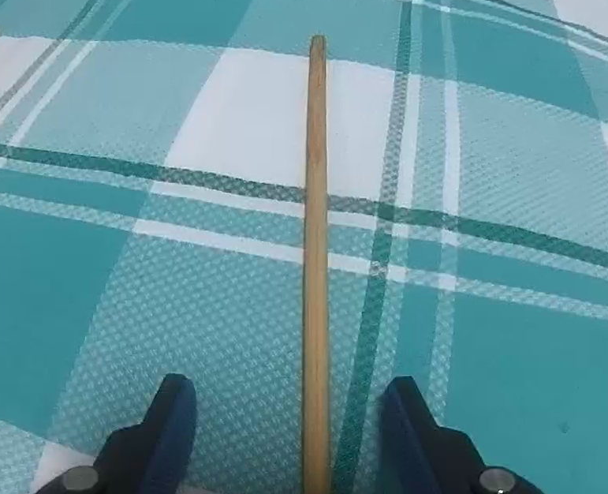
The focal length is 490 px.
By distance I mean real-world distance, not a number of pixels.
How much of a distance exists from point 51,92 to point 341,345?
16.3 centimetres

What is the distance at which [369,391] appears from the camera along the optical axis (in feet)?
0.41

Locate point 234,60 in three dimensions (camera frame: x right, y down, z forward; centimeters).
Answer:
(-3.0, -8.1, 19.8)

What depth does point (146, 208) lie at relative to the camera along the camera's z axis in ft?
0.51

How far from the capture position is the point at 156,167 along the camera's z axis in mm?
163

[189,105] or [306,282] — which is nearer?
[306,282]

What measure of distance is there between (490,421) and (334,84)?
14.0 centimetres

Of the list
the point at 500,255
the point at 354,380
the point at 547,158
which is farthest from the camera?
the point at 547,158

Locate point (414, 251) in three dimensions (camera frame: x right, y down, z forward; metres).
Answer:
(0.035, 0.001, 0.150)

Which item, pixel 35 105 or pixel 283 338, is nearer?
pixel 283 338

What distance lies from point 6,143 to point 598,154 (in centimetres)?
25.0

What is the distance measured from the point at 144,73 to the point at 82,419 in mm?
144

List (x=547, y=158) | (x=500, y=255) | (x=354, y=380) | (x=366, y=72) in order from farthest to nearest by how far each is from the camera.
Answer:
(x=366, y=72) > (x=547, y=158) > (x=500, y=255) > (x=354, y=380)

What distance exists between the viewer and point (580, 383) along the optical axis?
0.415 feet

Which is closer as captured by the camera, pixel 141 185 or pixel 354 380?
pixel 354 380

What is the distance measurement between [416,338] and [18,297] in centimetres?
12.2

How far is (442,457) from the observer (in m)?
0.08

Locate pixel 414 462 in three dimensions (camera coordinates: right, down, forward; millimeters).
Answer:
(22, 41, 86)

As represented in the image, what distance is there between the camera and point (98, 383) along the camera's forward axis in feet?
0.40

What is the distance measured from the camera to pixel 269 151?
0.17 m

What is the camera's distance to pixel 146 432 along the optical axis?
8.8 cm

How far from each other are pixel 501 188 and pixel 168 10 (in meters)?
0.18

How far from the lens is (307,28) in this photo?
0.701 feet
